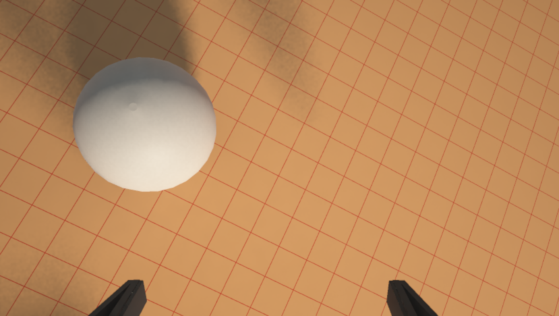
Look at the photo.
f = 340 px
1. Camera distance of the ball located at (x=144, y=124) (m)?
About 0.090m.
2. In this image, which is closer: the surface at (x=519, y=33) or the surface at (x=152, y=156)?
The surface at (x=152, y=156).
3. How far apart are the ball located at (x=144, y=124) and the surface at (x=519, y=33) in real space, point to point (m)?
About 0.181m.
